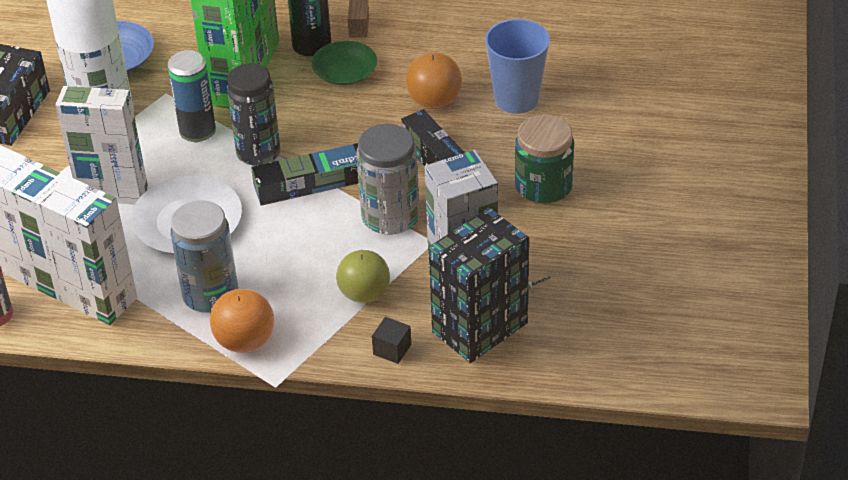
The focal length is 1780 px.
Question: Camera distance of the can at (192, 96), in m? Digits only.
Answer: 2.49

Question: Please give distance of the jar at (388, 179) from the block at (391, 340). In m, please. Digits only.
Answer: 0.23

Question: Work out how far the box at (306, 174) is from the camera's viewpoint. In m, please. Digits only.
Answer: 2.45

Question: please estimate depth for the jar at (388, 179)
In m, please. Digits only.
Answer: 2.34

